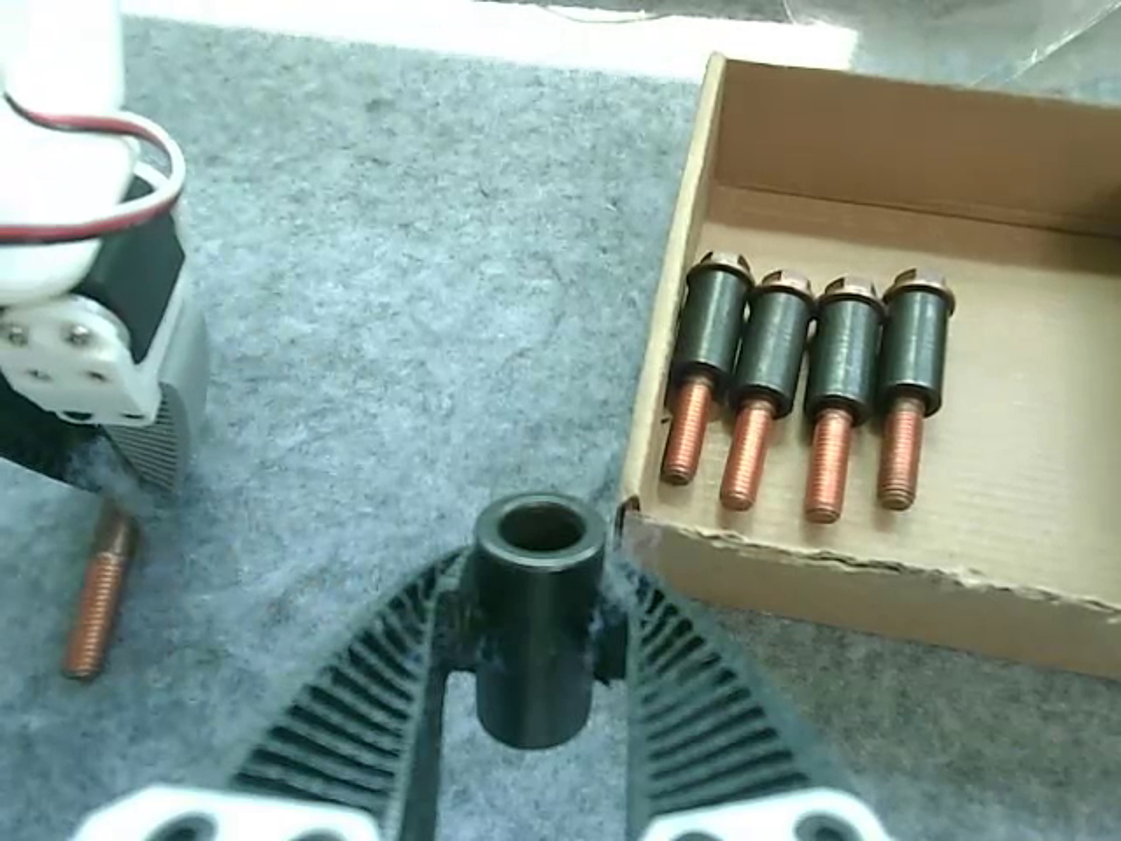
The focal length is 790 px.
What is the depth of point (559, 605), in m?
0.112
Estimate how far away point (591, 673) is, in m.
0.122
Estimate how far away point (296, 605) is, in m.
0.203
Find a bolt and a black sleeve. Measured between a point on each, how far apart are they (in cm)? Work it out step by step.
Bolt: at (97, 587), depth: about 19.9 cm
Black sleeve: at (538, 614), depth: about 11.2 cm
Difference in the image plane: about 11.6 cm
Depth difference = 19.9 - 11.2 = 8.7 cm
Total distance = sqrt(difference in the image plane^2 + depth difference^2) = sqrt(11.6^2 + 8.7^2) = 14.5 cm
